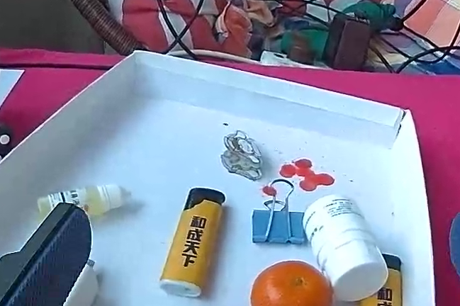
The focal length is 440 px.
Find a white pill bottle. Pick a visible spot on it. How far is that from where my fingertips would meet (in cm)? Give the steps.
Where the fingertips would meet: at (268, 206), depth ≈ 13.1 cm
White pill bottle: at (343, 244), depth ≈ 21.9 cm
Forward = object depth - fingertip depth = 21.9 - 13.1 = 8.8 cm
Right of the fingertips ≈ 4.0 cm
Down from the fingertips ≈ 4.6 cm
Distance = sqrt(forward^2 + right^2 + down^2) = sqrt(8.8^2 + 4.0^2 + 4.6^2) = 10.7 cm
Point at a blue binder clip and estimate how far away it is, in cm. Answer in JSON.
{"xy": [278, 224], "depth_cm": 26.6}
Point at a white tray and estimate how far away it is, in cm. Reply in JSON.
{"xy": [162, 74], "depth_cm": 38.6}
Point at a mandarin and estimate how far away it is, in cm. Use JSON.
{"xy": [291, 297], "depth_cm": 19.5}
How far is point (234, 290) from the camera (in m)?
0.23
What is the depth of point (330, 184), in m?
0.32
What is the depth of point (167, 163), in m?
0.32
